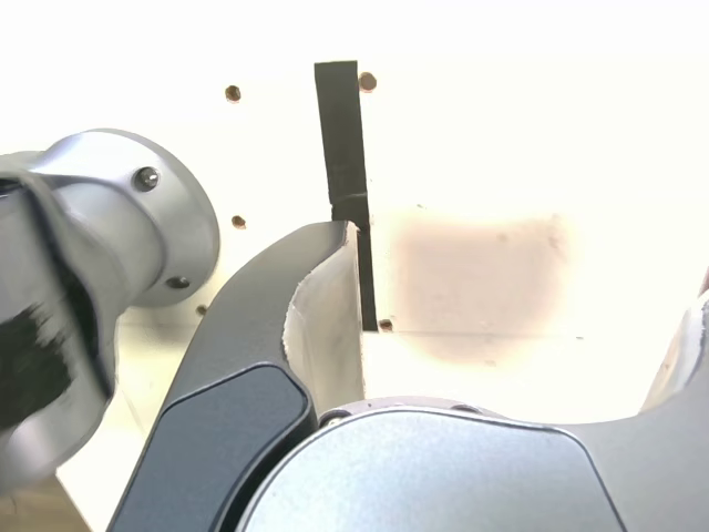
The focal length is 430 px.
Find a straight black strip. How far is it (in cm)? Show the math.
Pixel: (347, 176)
Edges: (330, 198), (367, 195)
Apparent size = sqrt((367 - 330)^2 + (198 - 195)^2) = 37 px
Physical size ≈ 1.9 cm
Distance from the camera = focal length * physical size / apparent size = 430 * 1.9 / 37 = 22.1 cm
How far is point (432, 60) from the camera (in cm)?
18.5
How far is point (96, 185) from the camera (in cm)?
20.7
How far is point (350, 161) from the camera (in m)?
0.212
